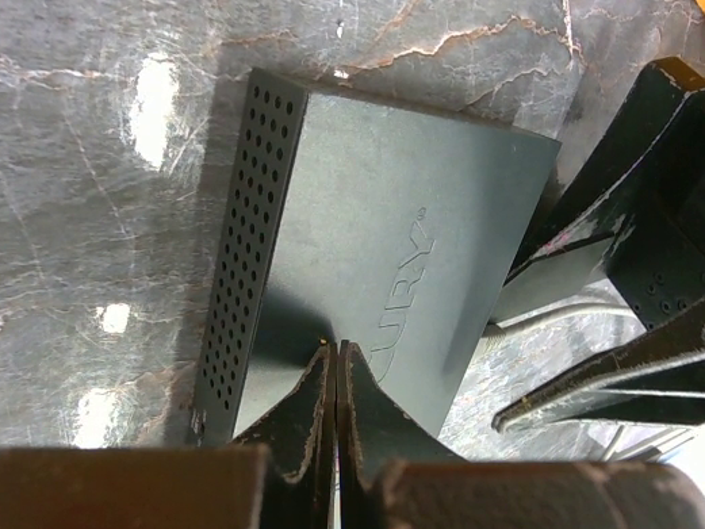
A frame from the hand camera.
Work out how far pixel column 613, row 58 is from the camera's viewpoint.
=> ~21.2cm
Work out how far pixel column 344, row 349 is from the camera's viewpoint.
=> ~14.2cm
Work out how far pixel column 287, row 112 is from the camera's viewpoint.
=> ~11.5cm
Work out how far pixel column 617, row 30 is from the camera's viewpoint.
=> ~20.5cm
